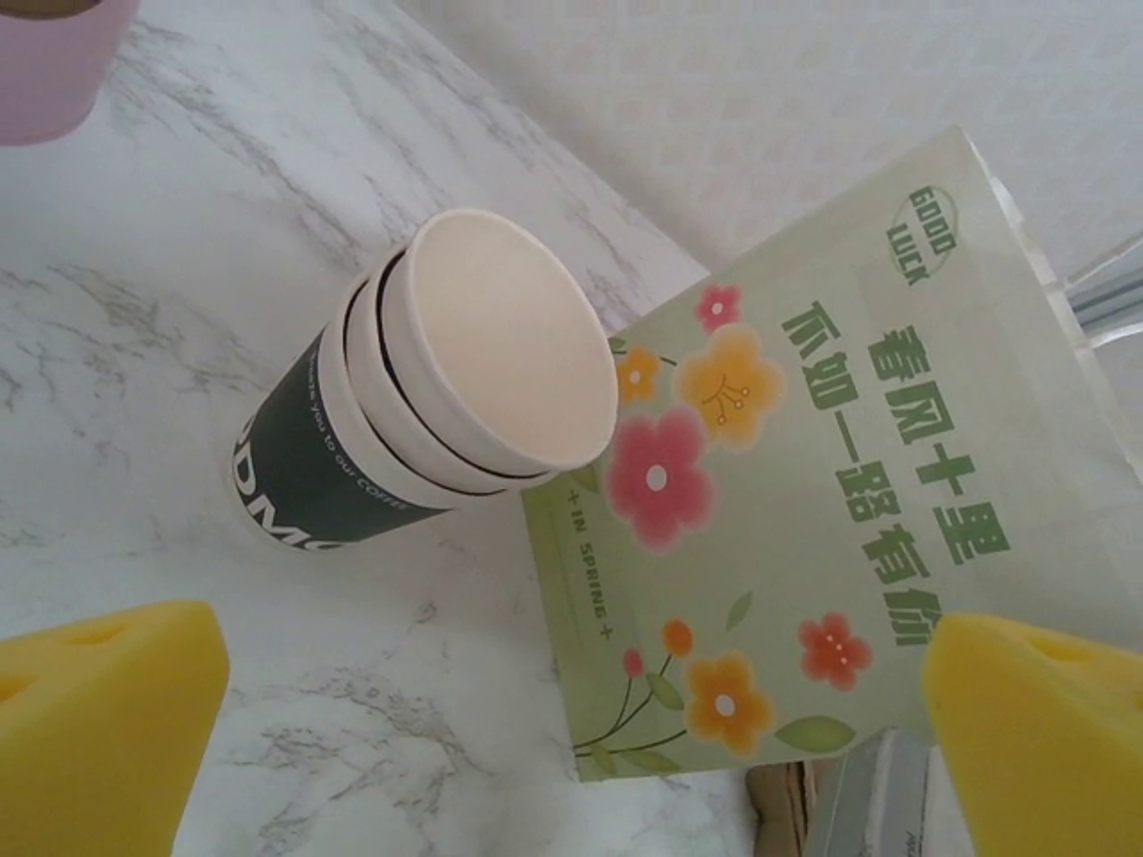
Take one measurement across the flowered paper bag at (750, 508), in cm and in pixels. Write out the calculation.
Real span ≈ 26.4 cm
Opposite edges: (543, 595), (1094, 366)
Apparent span = √((1094 − 543)² + (595 − 366)²) = 597 px
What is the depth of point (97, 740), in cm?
7.2
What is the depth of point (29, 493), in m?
0.227
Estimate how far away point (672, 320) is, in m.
0.334
